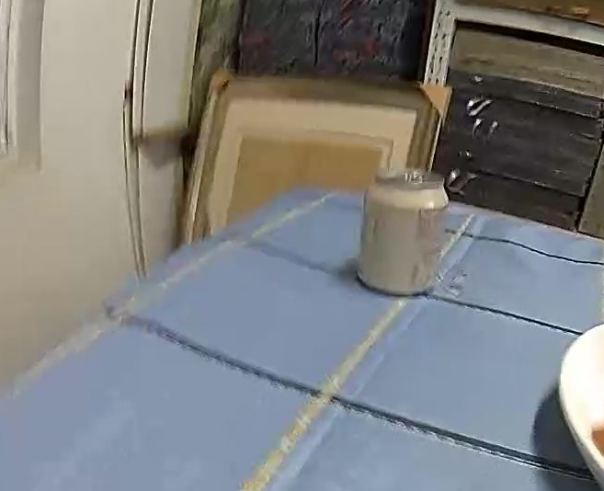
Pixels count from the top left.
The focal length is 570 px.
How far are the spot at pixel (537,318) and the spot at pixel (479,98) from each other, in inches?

Around 41.2 in, point to point.

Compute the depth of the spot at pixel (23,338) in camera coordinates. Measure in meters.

Roughly 1.254 m.

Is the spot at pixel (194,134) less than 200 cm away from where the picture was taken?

Yes

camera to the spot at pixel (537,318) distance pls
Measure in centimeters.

Somewhere near 40.7 cm.

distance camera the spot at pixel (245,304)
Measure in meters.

0.406 m from the camera.

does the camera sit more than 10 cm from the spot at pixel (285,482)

Yes

